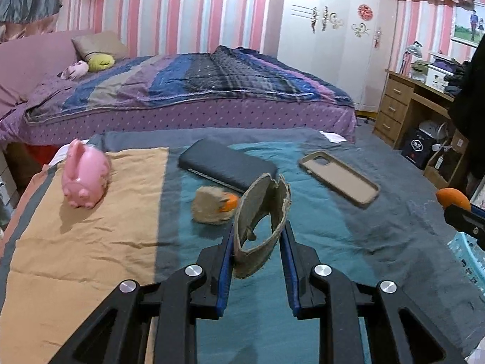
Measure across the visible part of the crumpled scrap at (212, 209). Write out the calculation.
Real span ≈ 4.6 cm
Edges: (209, 224), (218, 187)
Span in pixels = sqrt((218 - 209)^2 + (224 - 187)^2) = 38 px
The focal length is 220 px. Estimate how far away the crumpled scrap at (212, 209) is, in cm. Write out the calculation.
Depth = focal length * real span / span in pixels = 220 * 4.6 / 38 = 26.6 cm
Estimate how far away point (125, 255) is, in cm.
20.1
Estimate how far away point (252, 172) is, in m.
0.338
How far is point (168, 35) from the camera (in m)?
2.083
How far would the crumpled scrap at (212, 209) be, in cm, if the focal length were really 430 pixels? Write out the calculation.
Depth = focal length * real span / span in pixels = 430 * 4.6 / 38 = 52.1 cm
